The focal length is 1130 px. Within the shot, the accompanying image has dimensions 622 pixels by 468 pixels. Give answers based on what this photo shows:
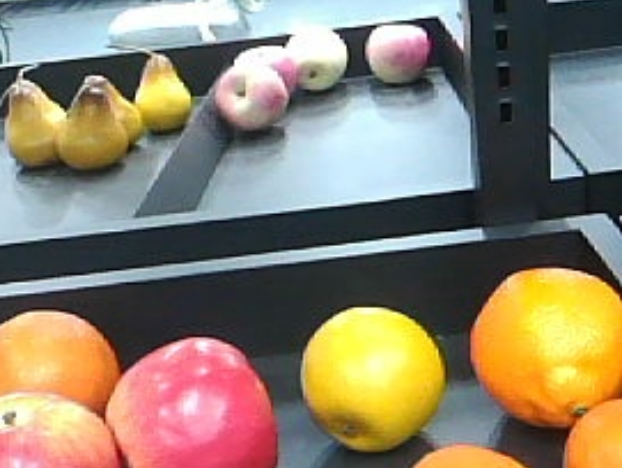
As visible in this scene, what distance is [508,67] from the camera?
777mm

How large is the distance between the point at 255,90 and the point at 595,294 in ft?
2.412

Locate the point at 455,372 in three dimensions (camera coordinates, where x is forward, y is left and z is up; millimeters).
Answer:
(752, -98, -94)

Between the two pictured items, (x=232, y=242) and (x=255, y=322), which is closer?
(x=255, y=322)

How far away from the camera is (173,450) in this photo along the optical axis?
0.582 meters

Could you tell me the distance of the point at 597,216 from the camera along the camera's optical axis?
0.803 meters

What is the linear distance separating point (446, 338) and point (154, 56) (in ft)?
2.487

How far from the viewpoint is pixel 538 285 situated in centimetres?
65.9

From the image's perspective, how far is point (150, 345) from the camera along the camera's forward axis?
805mm

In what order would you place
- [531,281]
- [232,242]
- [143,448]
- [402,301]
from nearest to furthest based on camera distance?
[143,448], [531,281], [402,301], [232,242]

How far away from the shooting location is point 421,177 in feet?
3.724

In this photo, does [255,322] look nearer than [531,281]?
No

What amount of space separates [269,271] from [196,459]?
22.7cm

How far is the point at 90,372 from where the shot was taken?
0.677 meters

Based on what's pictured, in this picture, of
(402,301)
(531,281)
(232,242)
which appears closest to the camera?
(531,281)

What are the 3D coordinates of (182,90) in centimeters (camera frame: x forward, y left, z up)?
(141.6, 15.5, 17.4)

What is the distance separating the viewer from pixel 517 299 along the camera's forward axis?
0.654 metres

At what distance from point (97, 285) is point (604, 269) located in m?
0.342

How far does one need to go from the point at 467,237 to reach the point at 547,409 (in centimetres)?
18.9

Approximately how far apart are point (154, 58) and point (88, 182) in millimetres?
245

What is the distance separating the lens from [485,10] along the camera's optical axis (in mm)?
768

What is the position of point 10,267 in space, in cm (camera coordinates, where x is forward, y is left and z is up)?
(90.0, 23.4, -2.7)
